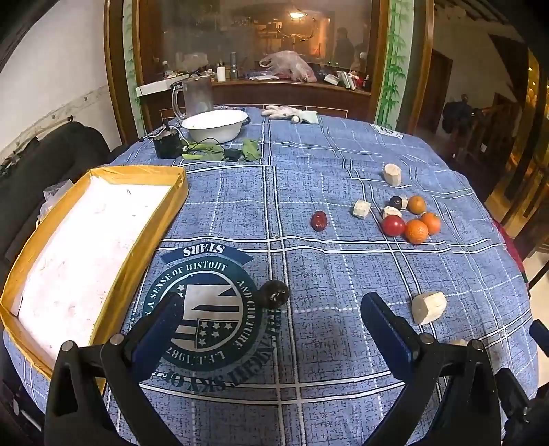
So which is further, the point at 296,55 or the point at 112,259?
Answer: point at 296,55
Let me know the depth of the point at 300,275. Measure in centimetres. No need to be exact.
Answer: 21
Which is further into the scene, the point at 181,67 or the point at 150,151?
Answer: point at 181,67
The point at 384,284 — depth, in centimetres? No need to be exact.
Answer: 20
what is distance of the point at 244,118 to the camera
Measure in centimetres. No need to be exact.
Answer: 41
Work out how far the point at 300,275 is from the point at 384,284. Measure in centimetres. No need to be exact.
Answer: 9
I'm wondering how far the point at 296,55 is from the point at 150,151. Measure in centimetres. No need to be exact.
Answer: 80
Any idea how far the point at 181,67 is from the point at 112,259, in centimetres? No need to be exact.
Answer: 124
